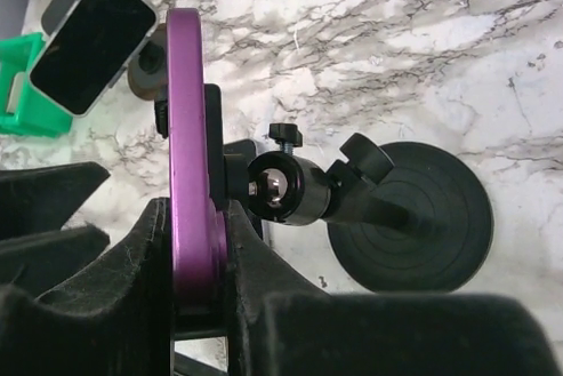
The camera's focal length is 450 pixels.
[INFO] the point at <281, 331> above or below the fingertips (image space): Below
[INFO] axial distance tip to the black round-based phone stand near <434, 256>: 5.9 cm
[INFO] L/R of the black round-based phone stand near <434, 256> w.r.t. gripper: Right
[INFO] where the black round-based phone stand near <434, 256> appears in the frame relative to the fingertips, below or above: Below
